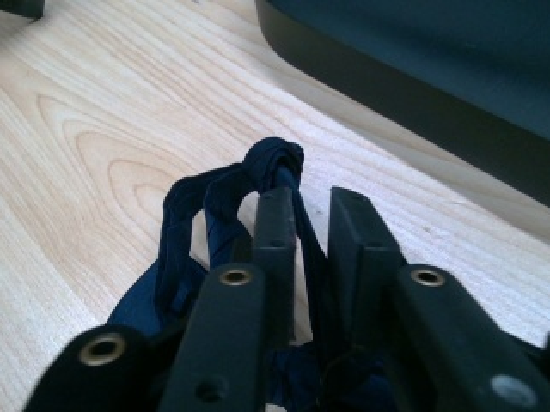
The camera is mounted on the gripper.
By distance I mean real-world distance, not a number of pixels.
**how far between the spot at (140, 193) and the spot at (12, 220)
Tell me briefly.**
They're about 6.0 centimetres apart.

**how far between the spot at (196, 143) and the spot at (134, 122)
Tell me briefly.**
They're about 3.8 centimetres apart.

**how far between the spot at (40, 280) and the spot at (547, 227)
Tell me briefly.**
They're about 19.3 centimetres apart.

**Estimate depth: the spot at (140, 193). Tell me briefly.**
Roughly 16.4 centimetres.

**What depth does the camera see the spot at (33, 109) at? Tell me briefly.**
That's 20.3 centimetres.

**Range to the spot at (547, 227)? Tell me briefly.**
Approximately 13.0 centimetres.

**Give me the range from the camera to the spot at (12, 220). Tell me briefly.**
Its depth is about 16.7 centimetres.

